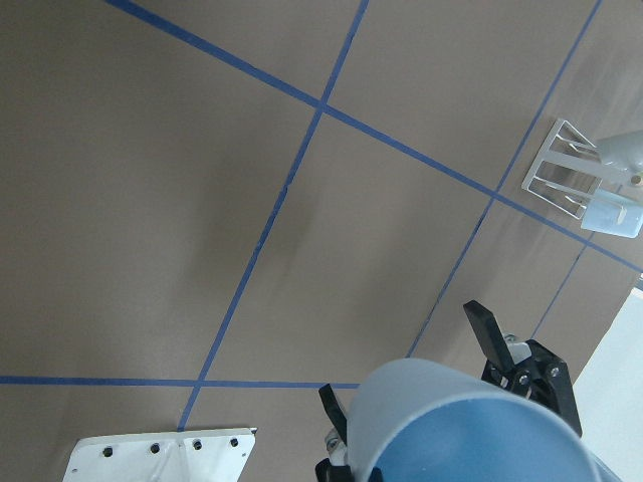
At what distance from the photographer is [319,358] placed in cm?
73.6

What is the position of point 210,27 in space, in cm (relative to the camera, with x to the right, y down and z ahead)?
(-10.8, -21.0, 45.2)

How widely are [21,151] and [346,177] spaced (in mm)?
359

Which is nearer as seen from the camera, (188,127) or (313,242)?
(188,127)

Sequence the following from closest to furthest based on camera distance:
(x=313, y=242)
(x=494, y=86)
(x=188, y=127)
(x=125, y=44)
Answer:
1. (x=125, y=44)
2. (x=188, y=127)
3. (x=313, y=242)
4. (x=494, y=86)

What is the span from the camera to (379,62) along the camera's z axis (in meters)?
0.568

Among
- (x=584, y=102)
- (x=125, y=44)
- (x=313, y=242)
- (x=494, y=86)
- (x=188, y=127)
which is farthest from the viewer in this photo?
(x=584, y=102)

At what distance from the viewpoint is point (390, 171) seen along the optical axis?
65.0cm

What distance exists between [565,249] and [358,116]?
0.658 m

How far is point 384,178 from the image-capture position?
0.649 m

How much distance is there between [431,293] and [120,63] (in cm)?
59.9

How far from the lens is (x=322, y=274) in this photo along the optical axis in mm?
662

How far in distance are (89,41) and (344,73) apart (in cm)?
27.1

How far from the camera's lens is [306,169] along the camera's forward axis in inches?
22.69

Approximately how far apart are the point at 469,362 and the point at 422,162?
0.512m

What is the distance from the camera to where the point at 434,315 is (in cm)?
85.1

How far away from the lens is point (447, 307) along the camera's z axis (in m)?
0.862

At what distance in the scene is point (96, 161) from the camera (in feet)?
1.470

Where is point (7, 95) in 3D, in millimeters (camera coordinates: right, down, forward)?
(-264, -124, 391)

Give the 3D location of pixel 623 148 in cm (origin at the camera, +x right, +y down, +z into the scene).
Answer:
(47.4, -15.1, 73.3)

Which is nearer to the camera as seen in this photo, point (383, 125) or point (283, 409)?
point (383, 125)

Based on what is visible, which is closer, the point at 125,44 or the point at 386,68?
the point at 125,44

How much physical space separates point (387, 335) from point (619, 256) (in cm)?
74.4
